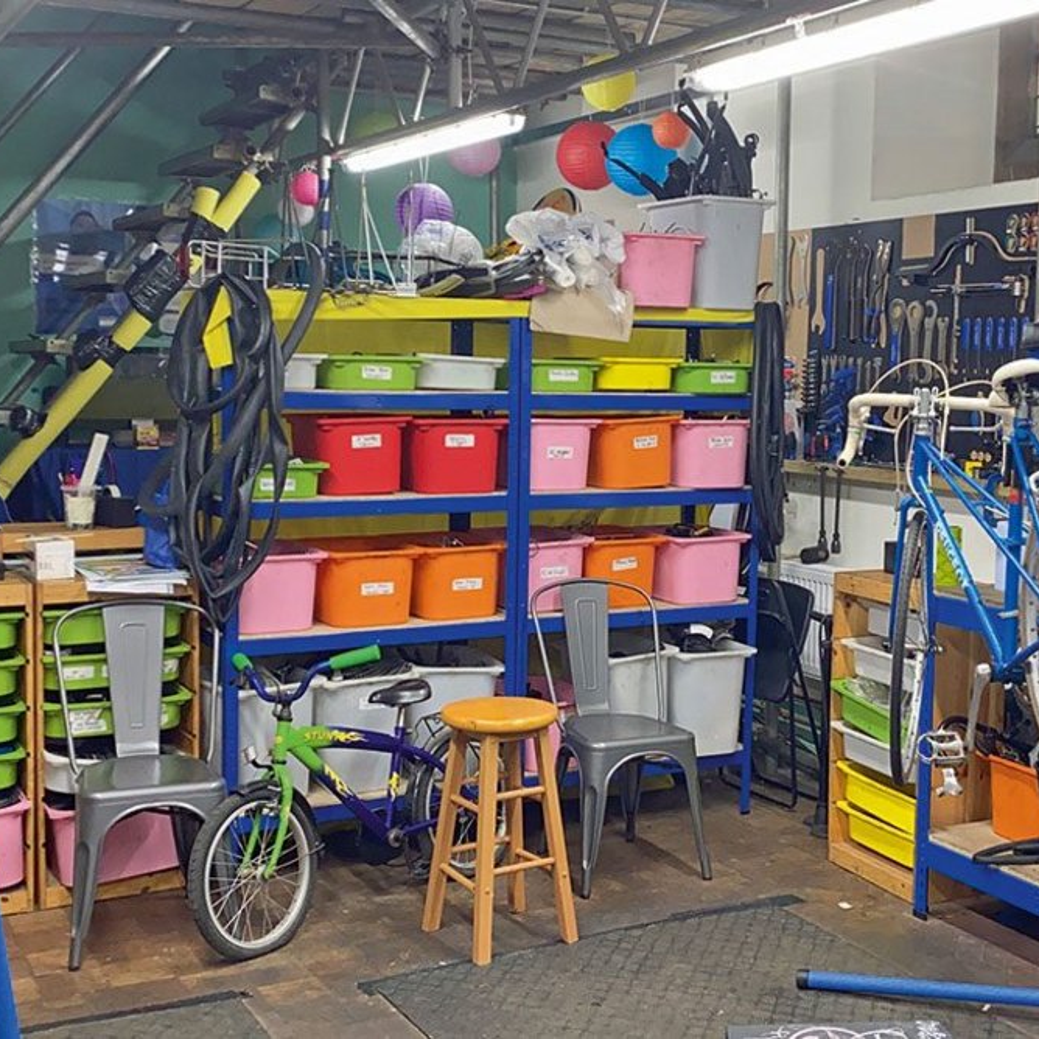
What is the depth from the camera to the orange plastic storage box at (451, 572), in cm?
527.3
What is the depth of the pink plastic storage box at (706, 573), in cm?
574.2
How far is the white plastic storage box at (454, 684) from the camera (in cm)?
527.0
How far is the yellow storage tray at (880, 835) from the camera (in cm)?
507.8
